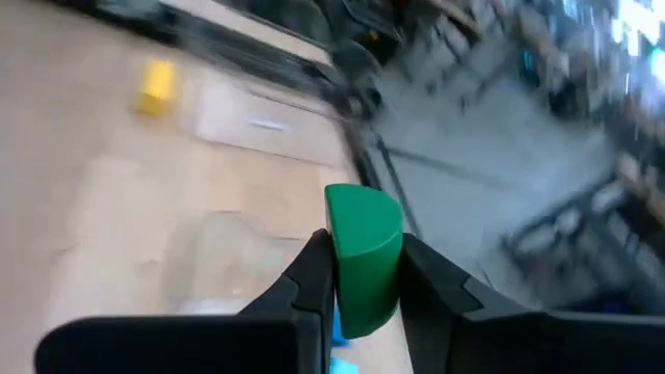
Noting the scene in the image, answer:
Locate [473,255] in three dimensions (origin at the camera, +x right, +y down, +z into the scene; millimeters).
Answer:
(871, 408, 2117)

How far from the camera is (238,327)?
3.5 centimetres

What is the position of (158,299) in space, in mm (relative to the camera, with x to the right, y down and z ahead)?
(-130, 81, 247)

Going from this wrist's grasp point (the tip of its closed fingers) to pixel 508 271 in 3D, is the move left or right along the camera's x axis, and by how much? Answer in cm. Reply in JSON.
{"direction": "right", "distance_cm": 113.3}

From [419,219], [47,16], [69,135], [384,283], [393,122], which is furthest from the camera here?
[393,122]

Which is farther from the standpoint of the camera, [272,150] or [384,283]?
[272,150]

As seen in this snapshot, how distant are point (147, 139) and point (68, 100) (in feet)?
0.243

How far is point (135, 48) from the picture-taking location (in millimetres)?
399

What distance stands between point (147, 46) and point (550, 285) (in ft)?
8.433

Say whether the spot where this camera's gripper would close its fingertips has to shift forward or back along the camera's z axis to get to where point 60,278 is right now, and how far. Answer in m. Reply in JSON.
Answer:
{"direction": "forward", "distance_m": 0.114}

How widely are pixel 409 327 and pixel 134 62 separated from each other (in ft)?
1.405

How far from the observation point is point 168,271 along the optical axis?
0.861 ft

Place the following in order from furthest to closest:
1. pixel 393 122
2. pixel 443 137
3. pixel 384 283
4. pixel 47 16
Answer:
pixel 443 137 > pixel 393 122 > pixel 47 16 > pixel 384 283

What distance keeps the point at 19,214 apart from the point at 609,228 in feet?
9.021

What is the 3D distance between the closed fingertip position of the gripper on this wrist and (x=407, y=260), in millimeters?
25

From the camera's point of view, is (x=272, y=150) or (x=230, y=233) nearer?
(x=230, y=233)

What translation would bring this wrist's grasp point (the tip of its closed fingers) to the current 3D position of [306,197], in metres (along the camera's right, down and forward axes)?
(-0.044, -0.010, 0.282)

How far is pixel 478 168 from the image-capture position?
288.6 centimetres

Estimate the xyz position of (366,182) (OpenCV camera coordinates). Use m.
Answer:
(0.043, -0.011, 0.467)

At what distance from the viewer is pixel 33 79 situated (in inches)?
11.95

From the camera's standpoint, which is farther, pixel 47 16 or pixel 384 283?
pixel 47 16

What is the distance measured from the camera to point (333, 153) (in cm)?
47.2

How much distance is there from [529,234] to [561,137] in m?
1.380

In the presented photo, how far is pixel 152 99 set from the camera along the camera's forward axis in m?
0.339

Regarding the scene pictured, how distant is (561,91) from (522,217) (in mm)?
1357

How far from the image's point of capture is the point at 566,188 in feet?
9.750

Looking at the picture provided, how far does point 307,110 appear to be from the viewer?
50.6 centimetres
